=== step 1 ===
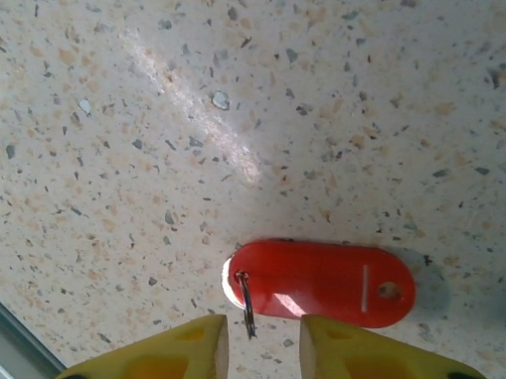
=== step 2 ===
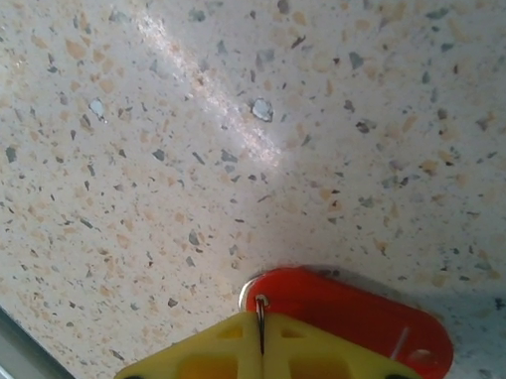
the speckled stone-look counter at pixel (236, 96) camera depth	8.1 cm.
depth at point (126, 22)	8.2 cm.
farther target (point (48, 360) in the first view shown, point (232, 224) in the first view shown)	Point (48, 360) in the first view shown.
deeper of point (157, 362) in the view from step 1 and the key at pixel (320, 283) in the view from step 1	The key at pixel (320, 283) in the view from step 1.
